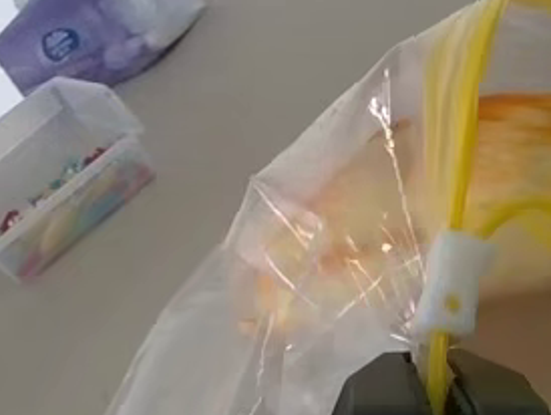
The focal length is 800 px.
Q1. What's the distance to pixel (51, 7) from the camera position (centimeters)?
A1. 62.0 centimeters.

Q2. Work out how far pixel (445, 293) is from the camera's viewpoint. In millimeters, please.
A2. 91 millimeters.

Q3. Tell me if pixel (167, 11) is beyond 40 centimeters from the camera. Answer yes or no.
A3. Yes.

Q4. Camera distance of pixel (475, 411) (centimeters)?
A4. 7.5 centimeters.

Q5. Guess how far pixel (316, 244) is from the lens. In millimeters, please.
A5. 157 millimeters.

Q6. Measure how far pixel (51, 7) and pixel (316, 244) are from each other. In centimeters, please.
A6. 51.6 centimeters.

